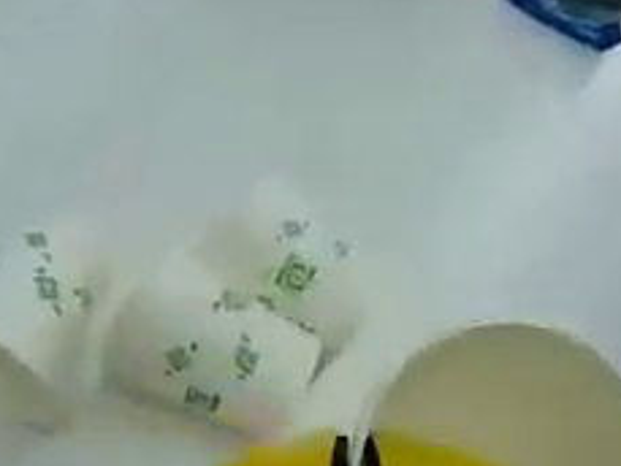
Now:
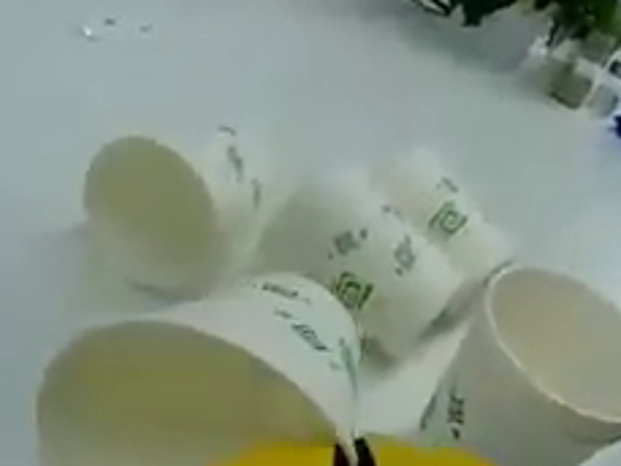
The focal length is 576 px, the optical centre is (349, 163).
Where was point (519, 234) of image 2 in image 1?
[400, 196]
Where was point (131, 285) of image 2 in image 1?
[6, 419]
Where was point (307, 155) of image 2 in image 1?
[153, 169]
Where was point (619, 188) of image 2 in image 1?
[518, 73]
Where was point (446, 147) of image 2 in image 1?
[310, 96]
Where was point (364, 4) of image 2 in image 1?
out of view
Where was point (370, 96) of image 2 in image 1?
[220, 48]
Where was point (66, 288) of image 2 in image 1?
out of view
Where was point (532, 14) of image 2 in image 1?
out of view
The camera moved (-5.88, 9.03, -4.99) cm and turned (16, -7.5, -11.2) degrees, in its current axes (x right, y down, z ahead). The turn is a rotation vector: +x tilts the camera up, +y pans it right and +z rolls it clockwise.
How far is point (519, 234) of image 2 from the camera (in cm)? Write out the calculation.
In image 1: (400, 196)
Lens distortion: small
Without the rotation = (400, 196) rotated by (-16, 7.5, 11.2) degrees = (458, 384)
Disparity in y = 384 - 234 = 150 px
Pixels from centre = 384 - 163 = 221 px
Depth = (focal length · move down - pixels from centre · move ahead) / disparity = (576 · 9.03 - 221 · (-4.99)) / 150 = (5201.28 - (-1102.79)) / 150 = 6304.07 / 150 = 42.0 cm
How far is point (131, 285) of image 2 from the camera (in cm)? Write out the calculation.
In image 1: (6, 419)
Lens distortion: too large to triangulate
Depth by eye ≈ 24.9 cm
